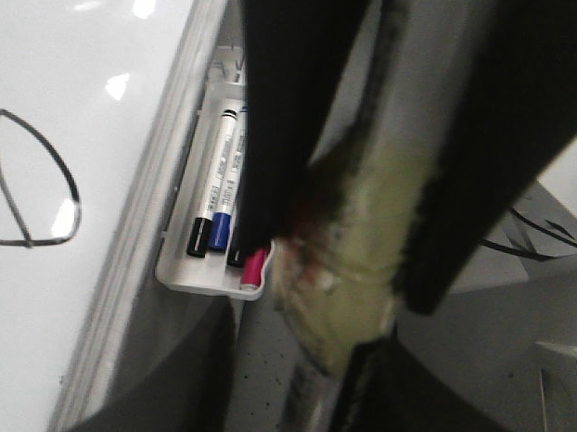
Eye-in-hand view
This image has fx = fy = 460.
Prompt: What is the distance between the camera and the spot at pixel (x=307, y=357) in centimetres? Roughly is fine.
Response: 9 cm.

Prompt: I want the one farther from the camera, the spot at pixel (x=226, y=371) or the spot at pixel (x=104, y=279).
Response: The spot at pixel (x=104, y=279).

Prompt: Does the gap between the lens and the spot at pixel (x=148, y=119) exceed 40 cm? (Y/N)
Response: N.

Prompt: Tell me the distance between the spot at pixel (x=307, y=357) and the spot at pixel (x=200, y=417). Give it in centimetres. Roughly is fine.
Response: 3 cm.

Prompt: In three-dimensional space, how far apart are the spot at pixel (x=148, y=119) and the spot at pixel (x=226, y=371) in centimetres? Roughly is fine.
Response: 17 cm.

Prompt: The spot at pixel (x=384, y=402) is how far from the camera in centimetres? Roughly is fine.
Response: 7 cm.

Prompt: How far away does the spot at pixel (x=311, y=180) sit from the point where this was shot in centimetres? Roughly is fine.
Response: 8 cm.

